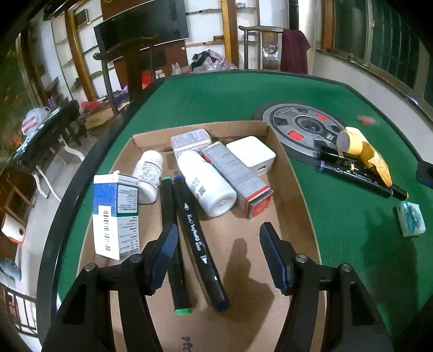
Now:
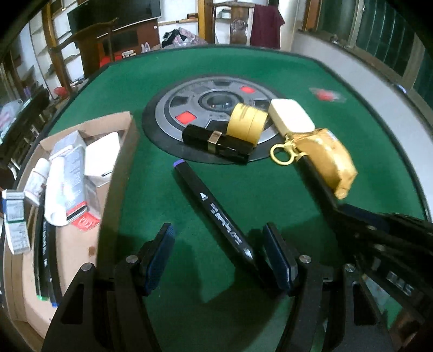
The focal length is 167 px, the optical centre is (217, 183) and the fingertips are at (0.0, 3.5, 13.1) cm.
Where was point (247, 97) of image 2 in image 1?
[325, 123]
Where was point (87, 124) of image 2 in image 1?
[212, 125]
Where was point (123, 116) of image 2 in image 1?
[255, 124]
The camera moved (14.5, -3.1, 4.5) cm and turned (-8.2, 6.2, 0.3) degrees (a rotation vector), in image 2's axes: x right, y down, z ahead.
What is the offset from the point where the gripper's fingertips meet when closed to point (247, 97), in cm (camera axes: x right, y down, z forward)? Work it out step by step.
Same point in image 1: (325, 123)
Lens distortion: too large to triangulate
Depth by eye ~ 23.3 cm
Right of the camera ~ 4.7 cm
Down from the camera ~ -13.4 cm
From the fingertips = (right, down, depth) - fingertips = (4.7, -13.4, 23.3) - (0.0, 3.5, 13.1) = (4.7, -16.9, 10.2) cm
Between the fingers? no
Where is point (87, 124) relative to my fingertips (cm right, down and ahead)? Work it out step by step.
Same point in image 1: (212, 125)
Lens distortion: too large to triangulate
Depth by eye ~ 15.5 cm
Right of the camera ~ -16.6 cm
Down from the camera ~ -7.6 cm
From the fingertips = (right, down, depth) - fingertips = (-16.6, -7.6, 15.5) - (0.0, 3.5, 13.1) = (-16.6, -11.1, 2.4) cm
Between the fingers? no
